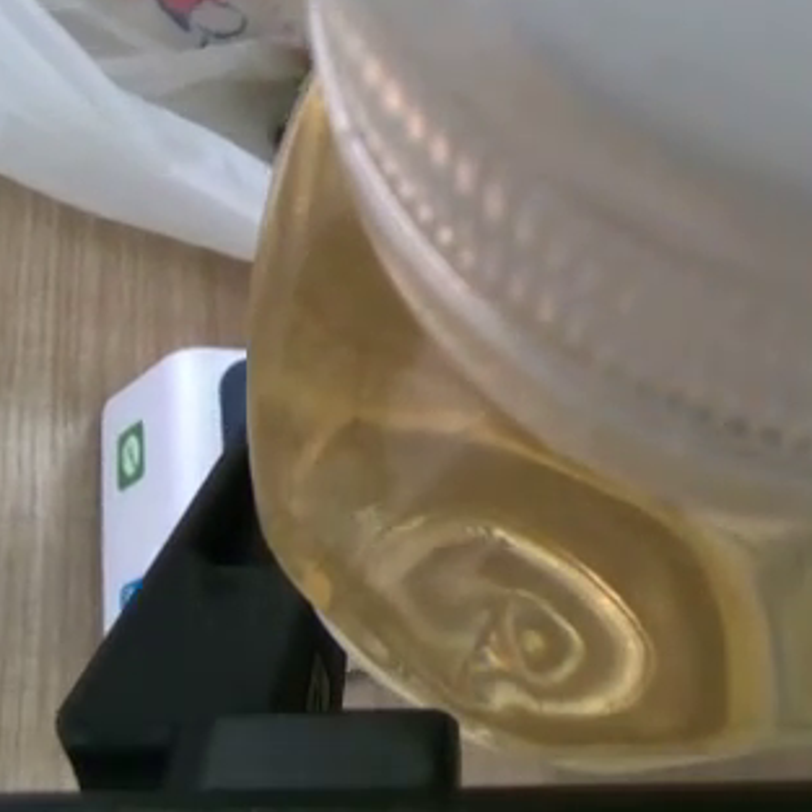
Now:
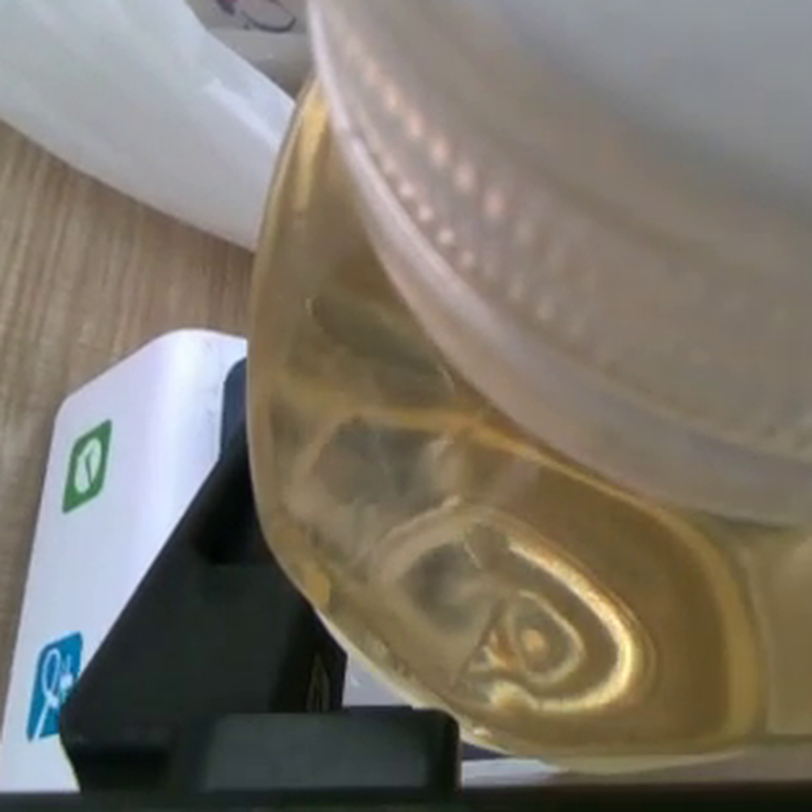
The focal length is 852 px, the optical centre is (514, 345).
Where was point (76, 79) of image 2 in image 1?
[70, 162]
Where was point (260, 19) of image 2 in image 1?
[214, 27]
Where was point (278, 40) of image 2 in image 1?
[233, 49]
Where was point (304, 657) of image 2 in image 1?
on the gripper
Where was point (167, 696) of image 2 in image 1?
on the gripper
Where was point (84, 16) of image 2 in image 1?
[67, 121]
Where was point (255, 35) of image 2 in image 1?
[211, 49]
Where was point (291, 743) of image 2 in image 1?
on the gripper
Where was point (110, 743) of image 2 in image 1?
on the gripper
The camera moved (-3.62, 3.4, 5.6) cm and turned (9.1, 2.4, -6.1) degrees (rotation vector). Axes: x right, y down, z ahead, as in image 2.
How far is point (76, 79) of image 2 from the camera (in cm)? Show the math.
Same point in image 1: (70, 162)
Lens distortion: small
With the camera's turn undone = (70, 162) rotated by (-9.1, -2.4, 6.1) degrees = (51, 250)
Parallax in y = 250 - 79 = 171 px
Pixels from centre = 250 - 345 = -95 px
Depth = (focal length × move down - pixels from centre × move ahead) / parallax = (852 × 3.4 - (-95) × 5.6) / 171 = (2896.8 - (-532)) / 171 = 3428.8 / 171 = 20.1 cm
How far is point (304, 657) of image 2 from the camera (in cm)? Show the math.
Same point in image 1: it moves with the camera, so can't triangulate
Estimated depth ≈ 7.8 cm
